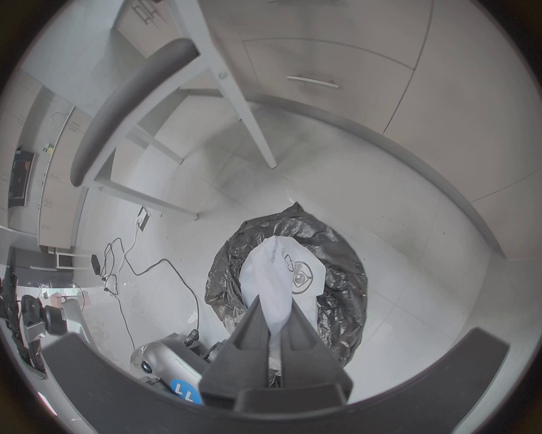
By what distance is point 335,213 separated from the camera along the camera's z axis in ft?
1.444

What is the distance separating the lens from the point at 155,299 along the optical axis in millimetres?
546

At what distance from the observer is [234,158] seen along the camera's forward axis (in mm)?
571

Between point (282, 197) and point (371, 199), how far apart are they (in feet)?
0.978

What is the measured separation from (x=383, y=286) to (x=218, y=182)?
0.698 metres

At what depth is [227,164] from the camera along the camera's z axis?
1.879 ft

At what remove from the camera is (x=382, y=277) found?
1.206 feet

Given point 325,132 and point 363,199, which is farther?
point 325,132

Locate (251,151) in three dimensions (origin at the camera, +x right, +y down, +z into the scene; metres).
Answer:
(-0.080, -0.263, 0.558)

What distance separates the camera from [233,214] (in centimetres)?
52.1

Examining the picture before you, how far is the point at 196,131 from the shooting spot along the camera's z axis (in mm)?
675

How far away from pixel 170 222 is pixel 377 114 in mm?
861

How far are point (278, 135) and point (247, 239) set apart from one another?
1.622 feet

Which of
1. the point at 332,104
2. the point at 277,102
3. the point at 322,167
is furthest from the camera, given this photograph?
the point at 277,102

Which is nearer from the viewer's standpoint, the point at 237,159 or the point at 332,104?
the point at 332,104

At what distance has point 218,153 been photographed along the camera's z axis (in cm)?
59.8

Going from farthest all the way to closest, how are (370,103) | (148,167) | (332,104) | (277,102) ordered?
1. (148,167)
2. (277,102)
3. (332,104)
4. (370,103)

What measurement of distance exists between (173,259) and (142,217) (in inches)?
14.35

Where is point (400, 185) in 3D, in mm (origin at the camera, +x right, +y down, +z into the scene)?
(450, -109, 399)

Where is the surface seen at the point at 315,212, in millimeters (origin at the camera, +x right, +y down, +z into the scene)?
(142, -16, 456)

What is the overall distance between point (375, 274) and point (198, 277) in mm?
619

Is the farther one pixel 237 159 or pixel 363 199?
pixel 237 159

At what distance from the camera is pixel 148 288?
0.568 m
